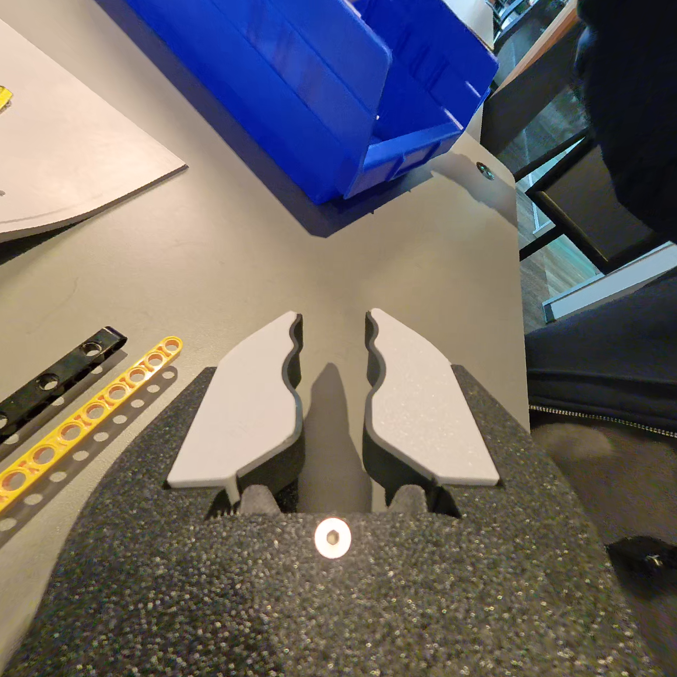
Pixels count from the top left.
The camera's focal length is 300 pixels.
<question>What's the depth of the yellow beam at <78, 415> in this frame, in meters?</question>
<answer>Maybe 0.095 m.</answer>
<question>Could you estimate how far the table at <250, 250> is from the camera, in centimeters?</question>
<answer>I'd estimate 18.3 cm.</answer>
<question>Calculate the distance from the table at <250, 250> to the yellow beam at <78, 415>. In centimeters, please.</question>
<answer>Looks like 12.2 cm.</answer>
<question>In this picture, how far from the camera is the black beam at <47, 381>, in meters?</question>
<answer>It's about 0.105 m away.</answer>
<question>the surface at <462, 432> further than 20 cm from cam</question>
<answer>No</answer>
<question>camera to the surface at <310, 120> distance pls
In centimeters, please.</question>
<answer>Around 18.6 cm.</answer>
